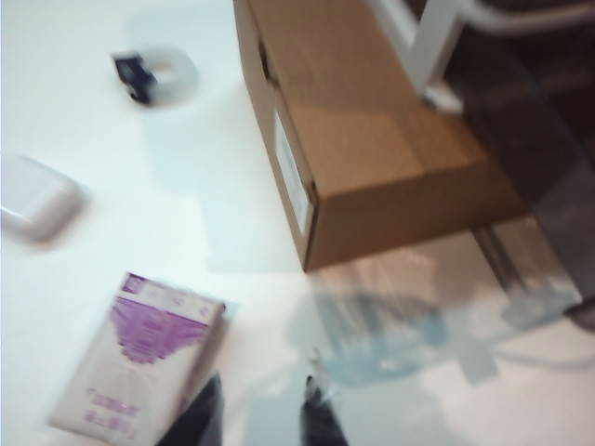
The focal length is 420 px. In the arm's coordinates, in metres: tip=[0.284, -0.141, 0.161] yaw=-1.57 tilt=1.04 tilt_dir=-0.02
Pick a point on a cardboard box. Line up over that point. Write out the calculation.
Cardboard box: pixel (378, 172)
Where the gripper would land: (273, 437)
Gap right in the image ≈ 0.041 m
Gap up in the image ≈ 0.097 m
Image right, in the arm's axes = (cos(yaw), sin(yaw)) = (cos(-1.57), sin(-1.57)) = (0.001, -1.000)
Image up, in the arm's axes = (-sin(yaw), cos(yaw)) = (1.000, 0.001)
Move = gap right × image right + gap up × image up = 0.041 × (0.001, -1.000) + 0.097 × (1.000, 0.001) = (0.097, -0.041) m
New position = tip + move = (0.284, -0.141) + (0.097, -0.041) = (0.381, -0.182) m
Length of the move = √(0.097² + (-0.041)²) = 0.105 m
Lined up to begin with (within 0.02 m)? 0.105 ≥ 0.02, so no
